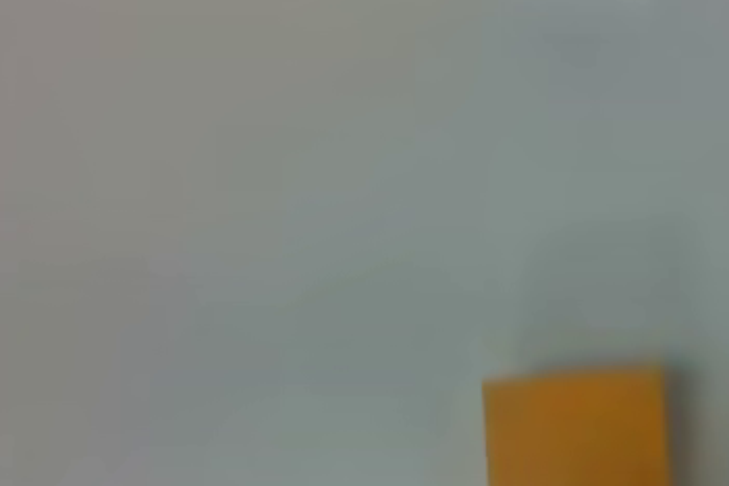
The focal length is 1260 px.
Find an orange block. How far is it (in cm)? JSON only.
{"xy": [578, 439], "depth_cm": 27.6}
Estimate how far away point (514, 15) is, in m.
0.323
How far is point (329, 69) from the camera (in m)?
0.323
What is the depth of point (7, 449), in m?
0.316
